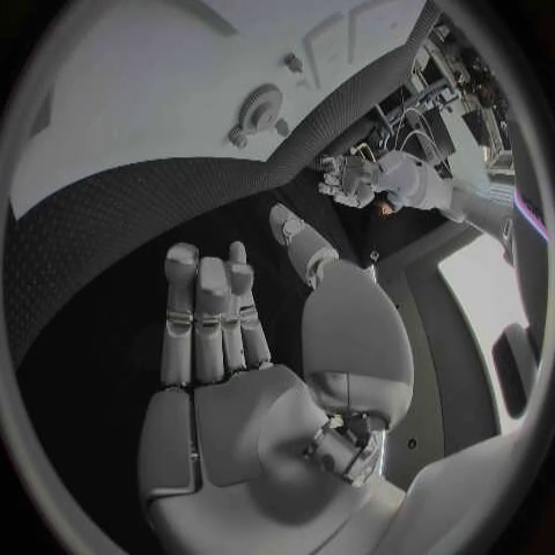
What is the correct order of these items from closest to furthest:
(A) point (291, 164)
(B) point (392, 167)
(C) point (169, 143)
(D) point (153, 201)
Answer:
1. (C) point (169, 143)
2. (D) point (153, 201)
3. (B) point (392, 167)
4. (A) point (291, 164)

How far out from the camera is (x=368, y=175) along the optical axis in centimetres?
27.0

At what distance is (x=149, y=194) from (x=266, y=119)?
15.9 cm

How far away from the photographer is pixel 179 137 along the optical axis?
112 millimetres

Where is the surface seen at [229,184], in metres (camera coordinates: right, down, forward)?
(-0.093, -0.157, 0.301)

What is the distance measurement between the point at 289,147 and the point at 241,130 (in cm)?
24.4

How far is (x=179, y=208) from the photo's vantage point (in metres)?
0.225

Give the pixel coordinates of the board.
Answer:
[139, 139]

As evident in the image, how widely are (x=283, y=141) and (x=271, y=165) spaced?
0.087 m

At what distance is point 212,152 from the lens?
169 millimetres

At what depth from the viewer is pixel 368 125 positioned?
878 mm

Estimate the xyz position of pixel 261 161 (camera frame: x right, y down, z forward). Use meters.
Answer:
(-0.026, -0.210, 0.317)

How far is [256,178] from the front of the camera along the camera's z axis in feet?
1.284

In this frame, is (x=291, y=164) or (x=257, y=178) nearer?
(x=257, y=178)

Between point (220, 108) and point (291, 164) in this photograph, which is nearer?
point (220, 108)

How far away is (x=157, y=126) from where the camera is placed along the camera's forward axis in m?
0.085

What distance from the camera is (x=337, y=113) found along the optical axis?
31.7 centimetres

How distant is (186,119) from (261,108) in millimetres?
85
